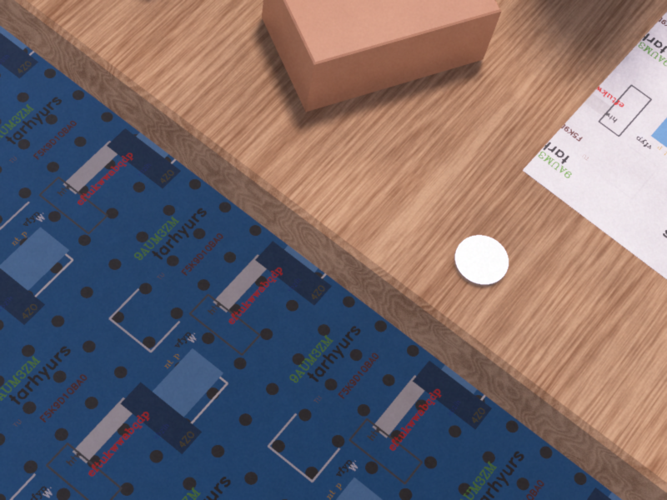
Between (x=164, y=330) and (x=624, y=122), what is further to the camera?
(x=164, y=330)

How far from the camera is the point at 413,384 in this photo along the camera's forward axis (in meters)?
1.26

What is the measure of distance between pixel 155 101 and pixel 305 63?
56 millimetres

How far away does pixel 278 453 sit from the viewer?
121.4cm

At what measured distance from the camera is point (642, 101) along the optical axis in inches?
18.65

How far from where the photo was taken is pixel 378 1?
0.44 m

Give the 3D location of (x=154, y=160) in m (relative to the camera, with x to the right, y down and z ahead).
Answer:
(-0.187, -0.094, 1.337)

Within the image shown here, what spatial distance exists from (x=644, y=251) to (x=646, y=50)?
86 millimetres

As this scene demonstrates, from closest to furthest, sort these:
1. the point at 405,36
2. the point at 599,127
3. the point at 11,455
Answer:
the point at 405,36, the point at 599,127, the point at 11,455

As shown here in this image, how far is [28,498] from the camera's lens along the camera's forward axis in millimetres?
1168

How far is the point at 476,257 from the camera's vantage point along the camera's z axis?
0.43 meters

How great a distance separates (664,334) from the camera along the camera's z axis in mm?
433

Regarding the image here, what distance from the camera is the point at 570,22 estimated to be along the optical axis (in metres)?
0.49

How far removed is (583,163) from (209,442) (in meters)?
0.81

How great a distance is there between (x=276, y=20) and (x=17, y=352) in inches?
33.26

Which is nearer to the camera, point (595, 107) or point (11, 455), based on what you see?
point (595, 107)

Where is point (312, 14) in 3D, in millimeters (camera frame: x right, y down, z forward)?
(-7, -80, 436)
